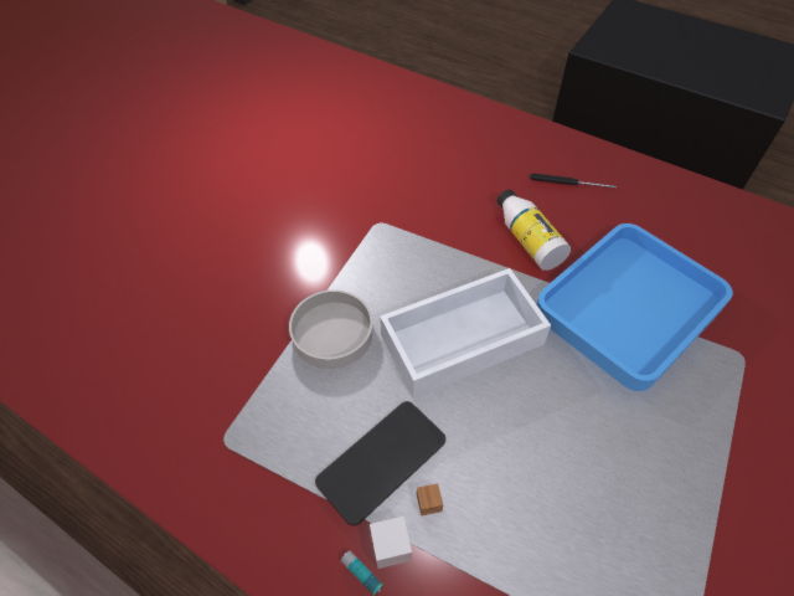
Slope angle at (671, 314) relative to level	0°
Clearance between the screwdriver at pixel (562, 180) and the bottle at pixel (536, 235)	2.8 inches
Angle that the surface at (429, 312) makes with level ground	89°
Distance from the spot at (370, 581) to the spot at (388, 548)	1.6 inches
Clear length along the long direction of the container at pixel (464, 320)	7.1 inches
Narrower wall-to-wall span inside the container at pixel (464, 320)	3.5 inches
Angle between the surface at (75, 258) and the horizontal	0°
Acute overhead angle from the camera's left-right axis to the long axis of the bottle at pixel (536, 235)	65°
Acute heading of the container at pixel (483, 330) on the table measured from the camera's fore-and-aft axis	67°
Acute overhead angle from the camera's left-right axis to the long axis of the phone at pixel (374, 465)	43°
